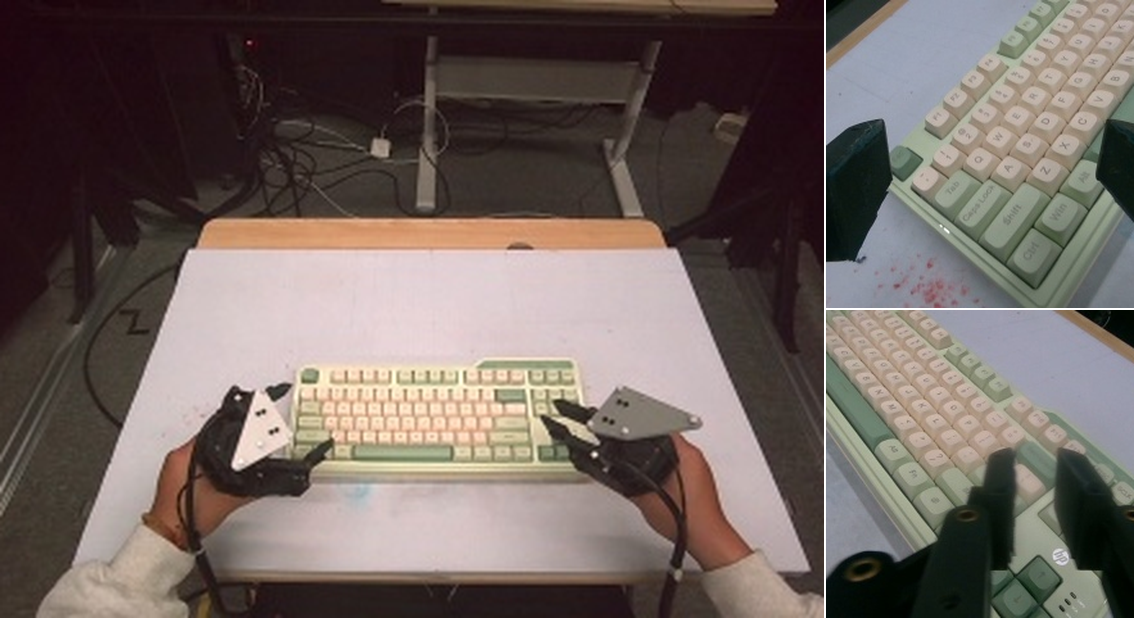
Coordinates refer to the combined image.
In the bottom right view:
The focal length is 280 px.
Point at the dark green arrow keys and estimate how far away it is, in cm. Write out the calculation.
Location: (1024, 582)
Edge pixels: (1026, 564), (1052, 593)
Size in the image = sqrt((1052 - 1026)^2 + (593 - 564)^2) = 39 px
Real size: about 2.0 cm
Depth = focal length * real size / size in the image = 280 * 2.0 / 39 = 14.4 cm
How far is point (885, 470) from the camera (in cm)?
17.8
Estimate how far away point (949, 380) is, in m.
0.229
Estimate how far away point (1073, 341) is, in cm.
40.6
